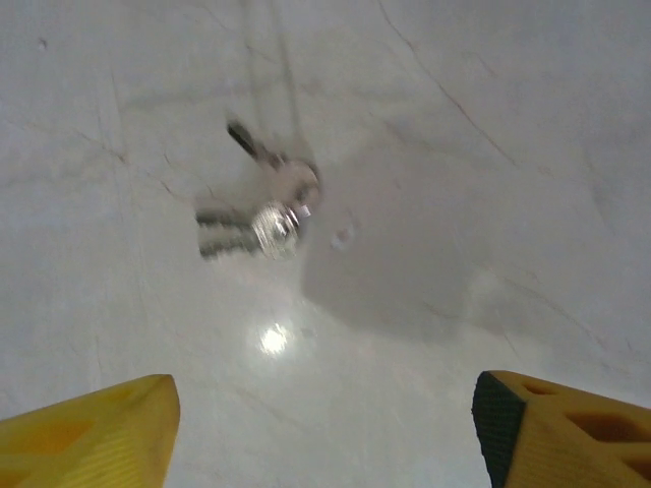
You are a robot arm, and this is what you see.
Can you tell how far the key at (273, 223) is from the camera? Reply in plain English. The depth is 136 mm.
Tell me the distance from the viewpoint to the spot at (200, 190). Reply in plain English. Roughly 142 mm.
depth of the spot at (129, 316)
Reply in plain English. The depth is 159 mm.
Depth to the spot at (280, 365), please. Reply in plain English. 143 mm or so.
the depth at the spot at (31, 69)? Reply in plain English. It's about 155 mm away.
